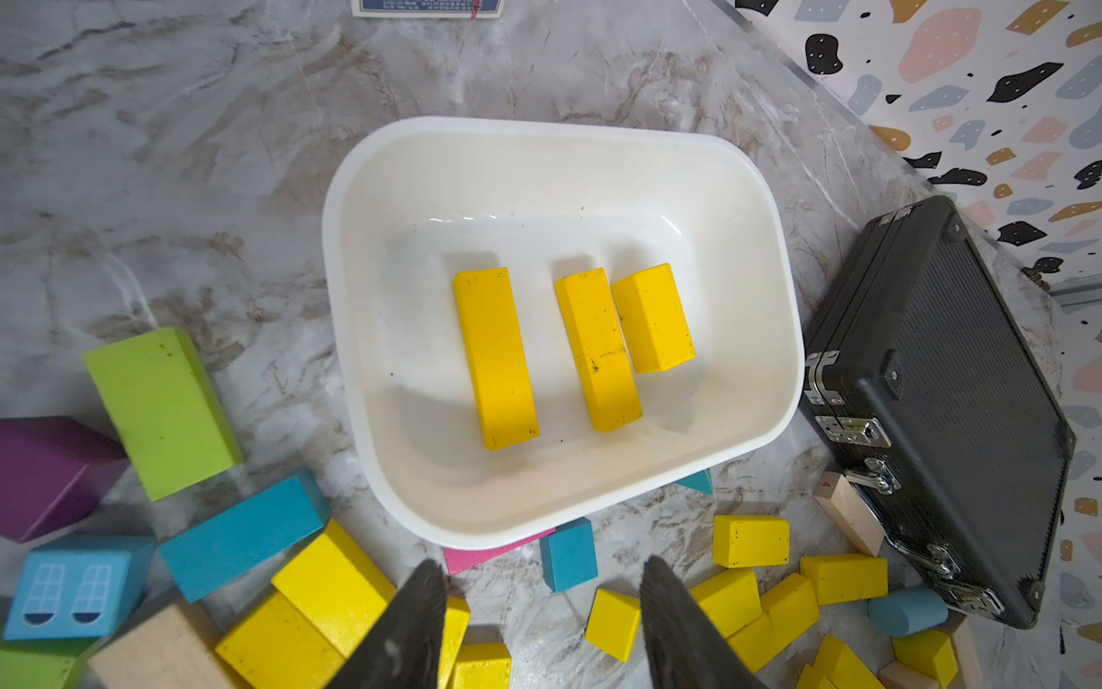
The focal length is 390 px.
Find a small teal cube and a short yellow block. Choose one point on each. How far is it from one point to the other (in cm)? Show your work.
Small teal cube: pixel (568, 549), depth ≈ 21.5 cm
Short yellow block: pixel (648, 300), depth ≈ 22.8 cm
Gap across the image ≈ 14.0 cm
Depth gap = 22.8 - 21.5 = 1.3 cm
Total distance = √(gap across the image² + depth gap²) = √(14.0² + 1.3²) = 14.1 cm
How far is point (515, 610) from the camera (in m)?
0.217
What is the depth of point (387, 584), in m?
0.184
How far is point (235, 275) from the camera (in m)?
0.177
